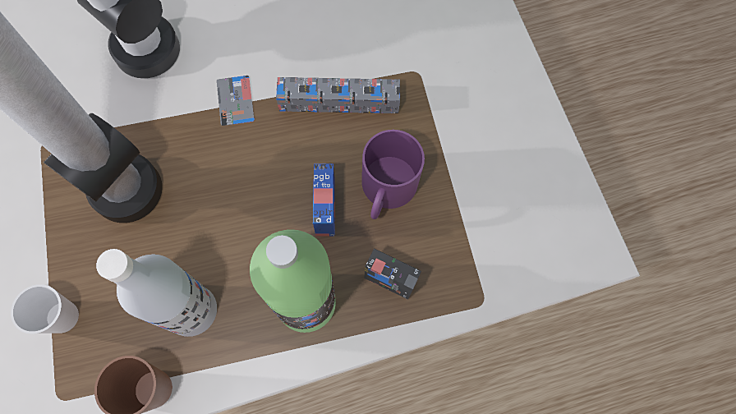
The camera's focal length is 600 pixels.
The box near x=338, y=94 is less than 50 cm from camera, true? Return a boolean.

false

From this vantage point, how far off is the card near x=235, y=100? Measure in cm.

That's 98.7 cm.

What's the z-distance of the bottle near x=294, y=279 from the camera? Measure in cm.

That's 62.2 cm.

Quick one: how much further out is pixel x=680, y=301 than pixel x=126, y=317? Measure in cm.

That's about 86.1 cm.

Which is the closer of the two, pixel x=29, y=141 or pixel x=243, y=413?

Pixel x=29, y=141, by the look of it.

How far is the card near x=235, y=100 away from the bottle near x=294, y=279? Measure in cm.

46.4 cm or so.

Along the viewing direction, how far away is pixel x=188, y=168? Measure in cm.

Close to 94.9 cm.

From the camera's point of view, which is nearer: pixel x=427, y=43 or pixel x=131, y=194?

Pixel x=131, y=194, it seems.

